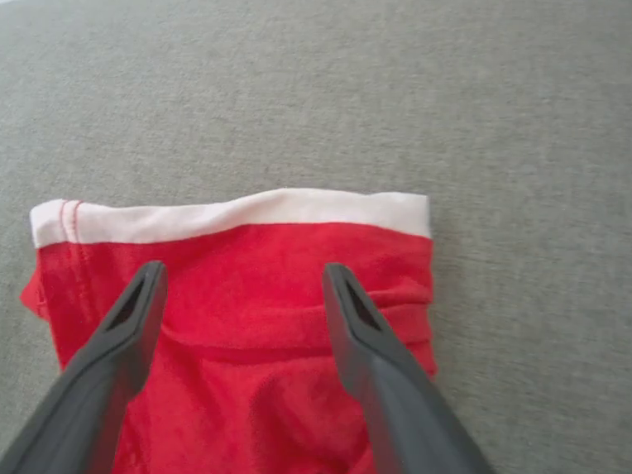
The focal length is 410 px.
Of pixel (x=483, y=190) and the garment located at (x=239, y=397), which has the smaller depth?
The garment located at (x=239, y=397).
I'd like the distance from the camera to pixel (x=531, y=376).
17.2 centimeters.
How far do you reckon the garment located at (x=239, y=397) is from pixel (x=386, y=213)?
10.2 centimeters.
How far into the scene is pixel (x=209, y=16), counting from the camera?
34.5 centimeters.
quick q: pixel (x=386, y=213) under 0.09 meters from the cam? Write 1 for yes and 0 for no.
0
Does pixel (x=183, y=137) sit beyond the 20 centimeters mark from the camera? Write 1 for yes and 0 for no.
1
